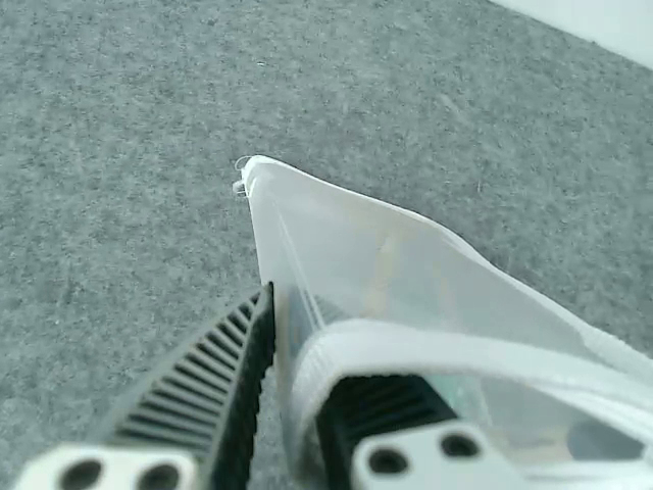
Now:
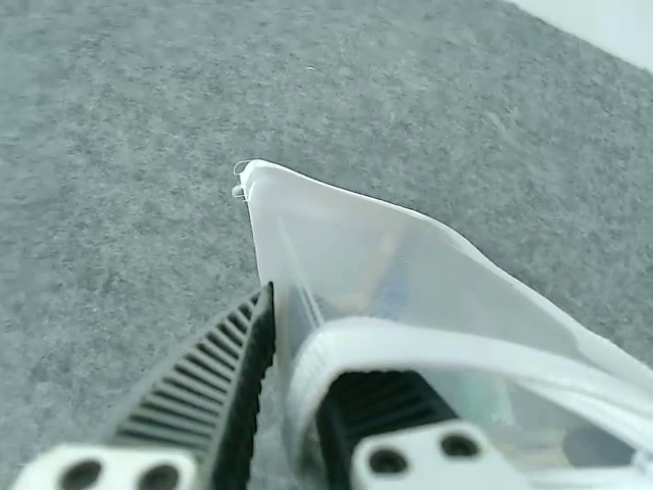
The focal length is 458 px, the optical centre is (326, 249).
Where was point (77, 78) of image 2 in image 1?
[24, 91]
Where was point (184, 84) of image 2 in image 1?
[134, 89]
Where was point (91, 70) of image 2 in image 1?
[38, 82]
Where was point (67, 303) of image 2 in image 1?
[29, 318]
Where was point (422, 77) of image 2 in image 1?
[373, 65]
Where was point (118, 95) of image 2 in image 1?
[68, 105]
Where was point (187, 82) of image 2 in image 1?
[137, 87]
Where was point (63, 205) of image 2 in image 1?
[18, 220]
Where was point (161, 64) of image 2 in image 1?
[110, 71]
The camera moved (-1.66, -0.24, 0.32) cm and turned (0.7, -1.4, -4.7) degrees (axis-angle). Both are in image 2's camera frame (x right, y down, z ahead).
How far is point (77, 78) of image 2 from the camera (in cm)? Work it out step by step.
Match in image 1: (24, 91)
Lens distortion: small
With the camera's turn undone = (24, 91) rotated by (-0.7, 1.4, 4.7) degrees = (54, 76)
Parallax in x = 54 - 77 = -23 px
Pixels from centre = 54 - 326 = -272 px
Depth = (focal length * move right - pixels from centre * move ahead) / parallax = (458 * (-1.66) - (-272) * 0.32) / (-23) = (-760.28 - (-87.04)) / (-23) = -673.24 / (-23) = 29.3 cm
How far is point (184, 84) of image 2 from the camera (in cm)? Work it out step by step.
Match in image 1: (134, 89)
Lens distortion: small
With the camera's turn undone = (134, 89) rotated by (-0.7, 1.4, 4.7) degrees = (161, 82)
Parallax in x = 161 - 184 = -23 px
Pixels from centre = 161 - 326 = -165 px
Depth = (focal length * move right - pixels from centre * move ahead) / parallax = (458 * (-1.66) - (-165) * 0.32) / (-23) = (-760.28 - (-52.8)) / (-23) = -707.48 / (-23) = 30.8 cm
